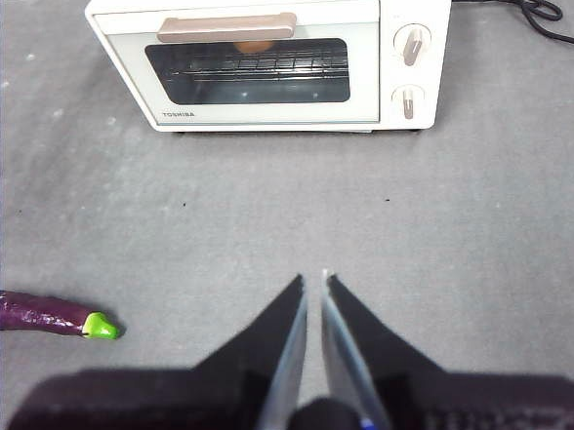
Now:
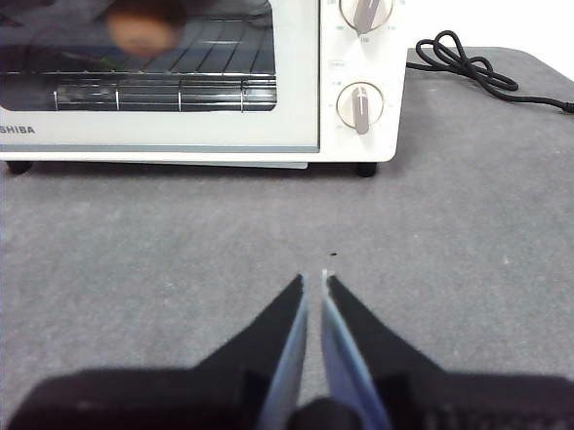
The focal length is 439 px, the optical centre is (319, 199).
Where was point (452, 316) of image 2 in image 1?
[454, 243]
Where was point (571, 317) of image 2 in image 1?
[527, 246]
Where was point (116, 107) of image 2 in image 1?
[245, 101]
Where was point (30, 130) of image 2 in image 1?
[192, 114]
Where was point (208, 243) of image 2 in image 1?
[310, 191]
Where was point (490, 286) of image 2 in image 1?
[482, 224]
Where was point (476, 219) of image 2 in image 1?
[487, 171]
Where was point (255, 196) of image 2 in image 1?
[336, 152]
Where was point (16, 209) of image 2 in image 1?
[191, 164]
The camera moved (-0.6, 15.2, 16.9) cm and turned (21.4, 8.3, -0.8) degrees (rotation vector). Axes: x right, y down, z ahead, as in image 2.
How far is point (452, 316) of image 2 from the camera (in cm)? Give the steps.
Match in image 1: (454, 243)
Lens distortion: small
Corrected for the turn = (454, 243) rotated by (-21.4, -8.3, 0.8) degrees = (396, 421)
Disparity in y = 421 - 316 = 105 px
Pixels from centre = 421 - 199 = 222 px
Depth = (focal length * move down - pixels from centre * move ahead) / disparity = (439 * 15.2 - 222 * 16.9) / 105 = (6672.8 - 3751.8) / 105 = 2921 / 105 = 27.8 cm
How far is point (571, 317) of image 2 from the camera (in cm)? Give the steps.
Match in image 1: (527, 246)
Lens distortion: small
Corrected for the turn = (527, 246) rotated by (-21.4, -8.3, 0.8) degrees = (470, 422)
Disparity in y = 422 - 317 = 105 px
Pixels from centre = 422 - 199 = 223 px
Depth = (focal length * move down - pixels from centre * move ahead) / disparity = (439 * 15.2 - 223 * 16.9) / 105 = (6672.8 - 3768.7) / 105 = 2904.1 / 105 = 27.7 cm
